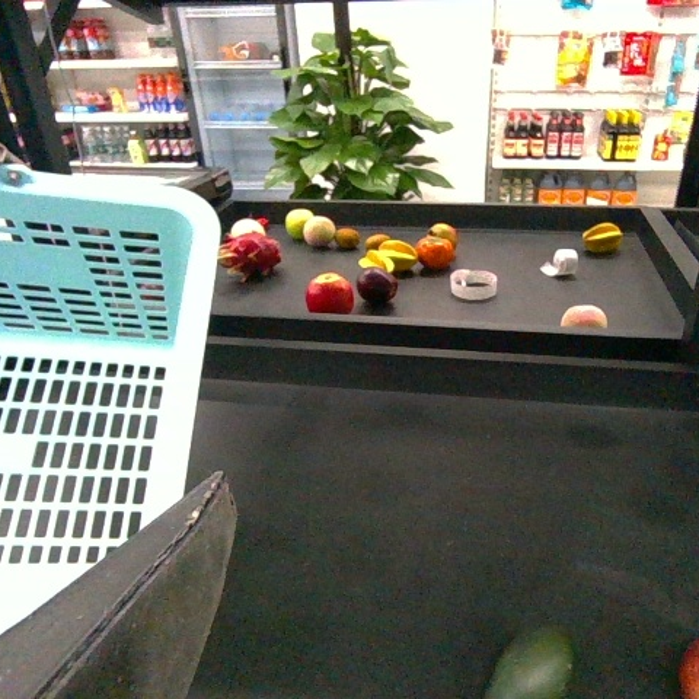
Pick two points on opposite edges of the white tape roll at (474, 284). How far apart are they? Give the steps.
Real size ≈ 9.5 cm
Opposite edges: (450, 286), (497, 286)
Size in pixels = 497 - 450 = 47 px
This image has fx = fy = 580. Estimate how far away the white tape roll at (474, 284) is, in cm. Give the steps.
Distance from the camera = focal length * real size / size in pixels = 580 * 9.5 / 47 = 117.2 cm
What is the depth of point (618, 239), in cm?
136.0
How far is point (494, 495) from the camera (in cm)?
70.7
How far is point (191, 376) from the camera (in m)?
0.316
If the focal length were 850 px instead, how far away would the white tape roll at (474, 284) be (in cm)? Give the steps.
Distance from the camera = focal length * real size / size in pixels = 850 * 9.5 / 47 = 171.8 cm
